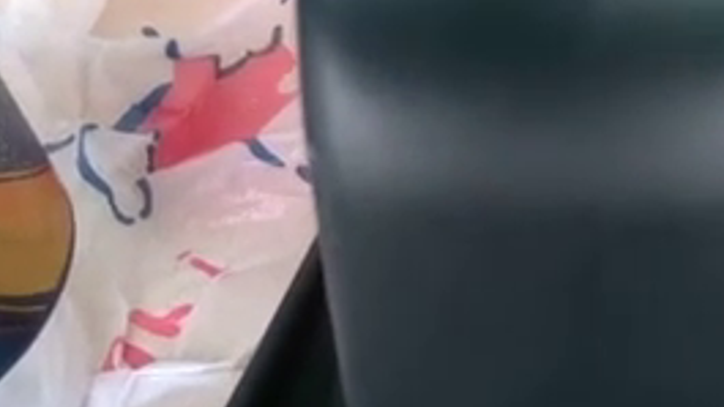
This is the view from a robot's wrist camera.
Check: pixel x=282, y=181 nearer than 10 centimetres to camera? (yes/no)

no

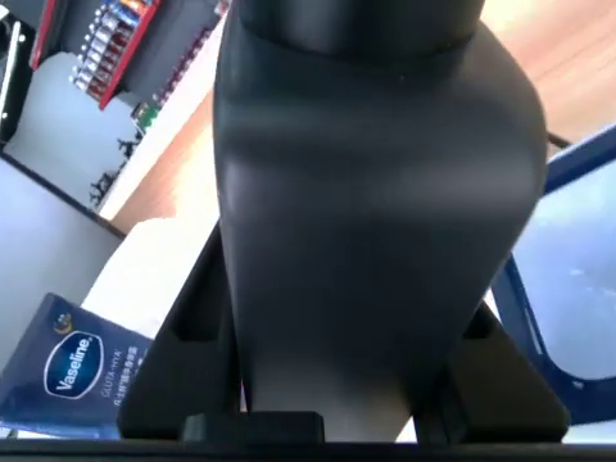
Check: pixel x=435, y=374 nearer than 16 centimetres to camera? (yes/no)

yes

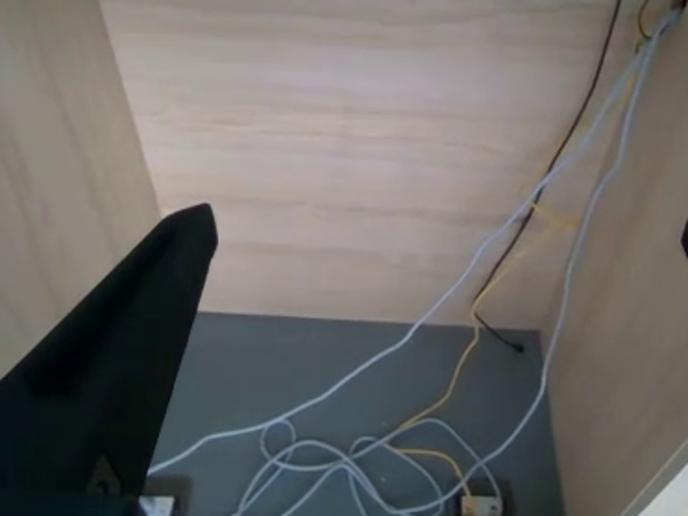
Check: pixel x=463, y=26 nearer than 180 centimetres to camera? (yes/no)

yes

